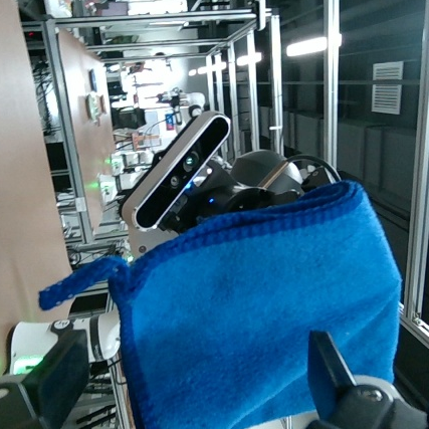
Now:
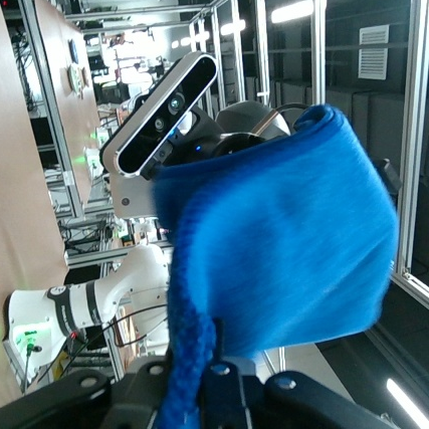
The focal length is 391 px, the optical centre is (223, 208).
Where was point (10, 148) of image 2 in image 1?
[24, 178]
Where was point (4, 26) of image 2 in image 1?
[27, 60]
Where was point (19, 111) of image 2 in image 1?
[36, 140]
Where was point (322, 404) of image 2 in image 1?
on the gripper
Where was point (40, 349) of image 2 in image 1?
hidden
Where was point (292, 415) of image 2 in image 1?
on the gripper
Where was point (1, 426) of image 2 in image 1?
on the gripper
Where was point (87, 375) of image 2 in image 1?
on the gripper
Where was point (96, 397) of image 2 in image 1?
on the gripper
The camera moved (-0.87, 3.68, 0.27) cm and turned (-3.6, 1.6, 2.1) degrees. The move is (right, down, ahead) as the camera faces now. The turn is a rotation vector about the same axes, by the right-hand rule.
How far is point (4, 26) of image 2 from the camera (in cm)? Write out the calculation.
In image 1: (27, 60)
Lens distortion: small
Without the rotation = (27, 60) rotated by (3.6, -1.6, -2.1) degrees = (2, 37)
Disparity in y = 37 − 26 = 11 px
Pixels from centre = 37 − 208 = -171 px
Depth = (focal length × move down − pixels from centre × move ahead) / disparity = (391 × 3.68 − (-171) × 0.27) / 11 = (1438.88 − (-46.17)) / 11 = 1485.05 / 11 = 135.0 cm
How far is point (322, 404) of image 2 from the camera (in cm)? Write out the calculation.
In image 1: it moves with the camera, so can't triangulate
Depth by eye ≈ 10.0 cm
